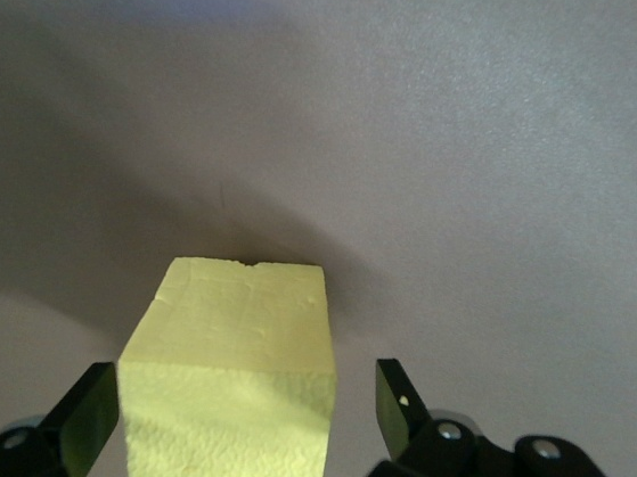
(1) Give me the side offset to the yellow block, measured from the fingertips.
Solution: 0.2 centimetres to the left
